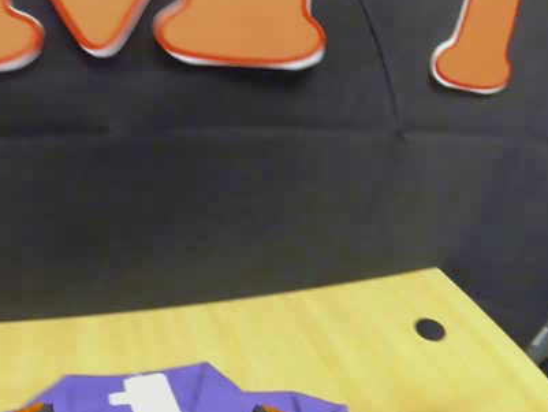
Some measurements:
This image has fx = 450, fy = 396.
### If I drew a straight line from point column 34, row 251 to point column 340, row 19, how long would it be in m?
Around 0.450 m

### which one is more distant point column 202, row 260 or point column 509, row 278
Point column 509, row 278

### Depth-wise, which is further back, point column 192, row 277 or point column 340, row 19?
Point column 192, row 277

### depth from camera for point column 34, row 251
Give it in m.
Around 0.455 m

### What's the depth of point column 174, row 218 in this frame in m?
Around 0.504 m

